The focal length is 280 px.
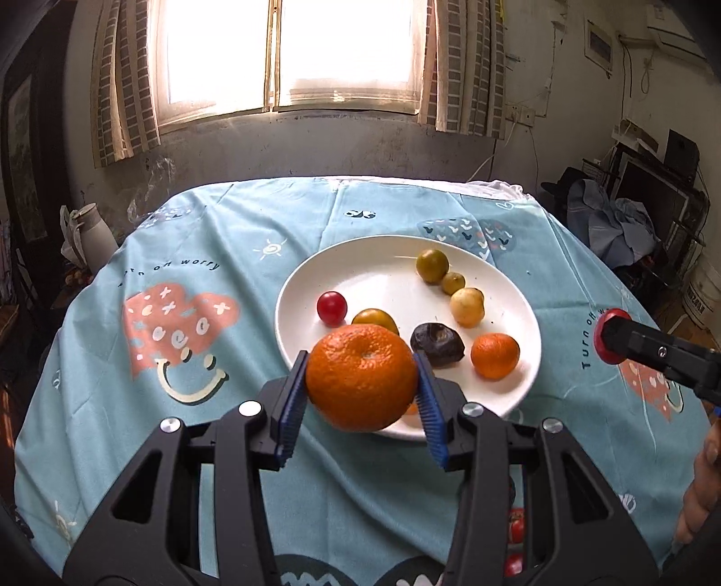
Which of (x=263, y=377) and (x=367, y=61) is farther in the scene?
(x=367, y=61)

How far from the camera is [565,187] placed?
866 mm

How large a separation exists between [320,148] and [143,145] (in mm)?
702

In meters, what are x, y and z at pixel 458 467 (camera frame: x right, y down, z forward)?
(0.028, 0.053, 0.064)

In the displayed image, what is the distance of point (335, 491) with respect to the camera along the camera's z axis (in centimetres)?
15.2

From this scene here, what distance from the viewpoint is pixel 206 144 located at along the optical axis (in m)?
0.849

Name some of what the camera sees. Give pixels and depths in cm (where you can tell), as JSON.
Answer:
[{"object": "white jug", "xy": [92, 235]}, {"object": "small red tomato", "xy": [331, 308], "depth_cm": 25.3}, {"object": "small mandarin", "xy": [495, 355], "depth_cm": 20.5}, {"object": "large orange mandarin", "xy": [362, 377], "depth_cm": 9.1}, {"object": "dark wrinkled fruit", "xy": [437, 345], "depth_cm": 22.2}, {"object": "white plate", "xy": [297, 288], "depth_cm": 27.5}]

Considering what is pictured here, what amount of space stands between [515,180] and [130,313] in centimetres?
139.1

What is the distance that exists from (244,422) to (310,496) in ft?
0.425

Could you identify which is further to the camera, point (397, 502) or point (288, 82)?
point (288, 82)

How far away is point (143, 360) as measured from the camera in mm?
199

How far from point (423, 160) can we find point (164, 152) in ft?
3.507

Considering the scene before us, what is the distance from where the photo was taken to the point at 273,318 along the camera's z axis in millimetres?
251

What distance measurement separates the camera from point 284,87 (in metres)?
0.784

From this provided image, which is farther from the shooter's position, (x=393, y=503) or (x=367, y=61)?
(x=367, y=61)

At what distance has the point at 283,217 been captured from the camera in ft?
1.413

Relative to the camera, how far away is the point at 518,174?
105.7 cm

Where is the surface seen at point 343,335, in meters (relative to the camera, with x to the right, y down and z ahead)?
(-0.007, 0.019, 0.105)
